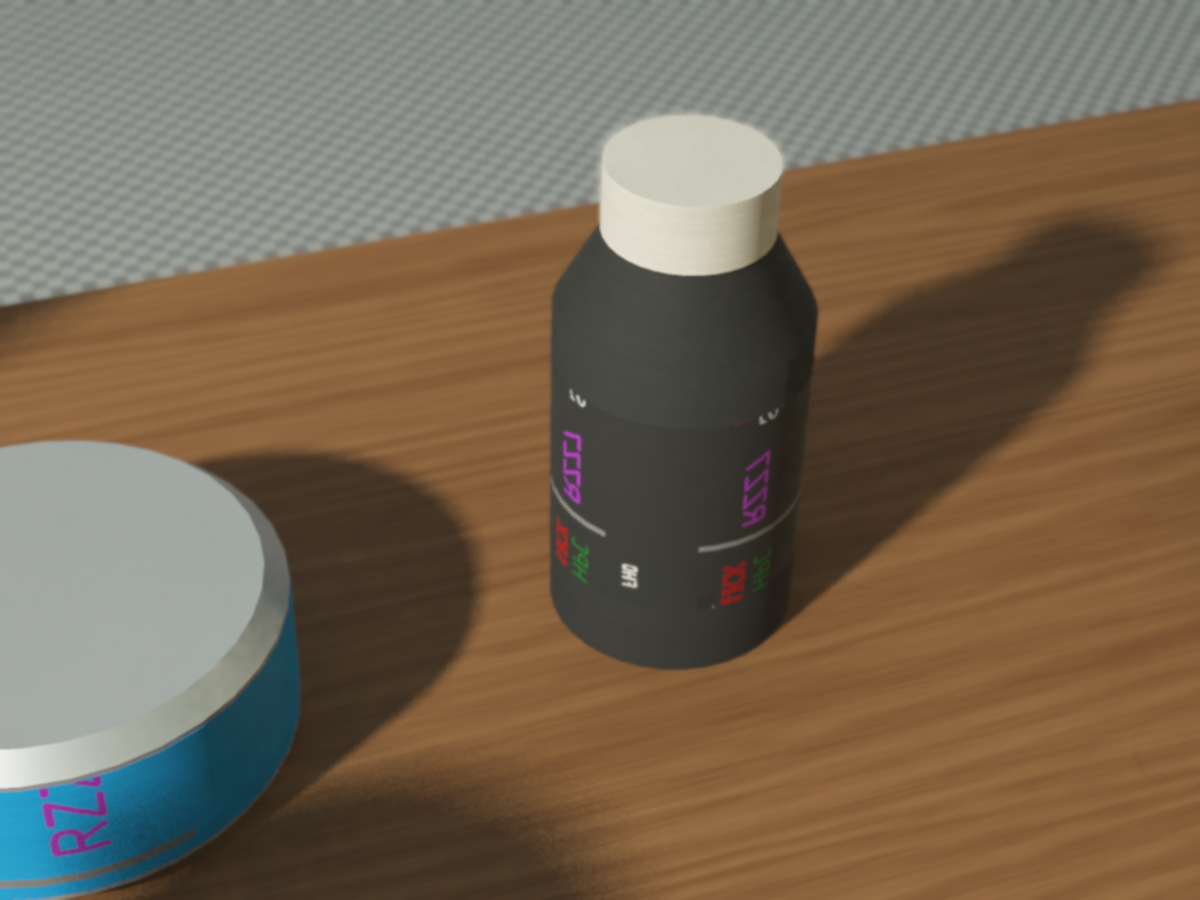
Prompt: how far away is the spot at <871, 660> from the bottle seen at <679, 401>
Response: about 7.3 cm

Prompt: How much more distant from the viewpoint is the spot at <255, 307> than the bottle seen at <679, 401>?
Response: about 12.8 cm

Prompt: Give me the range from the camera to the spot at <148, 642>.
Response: about 34.1 cm

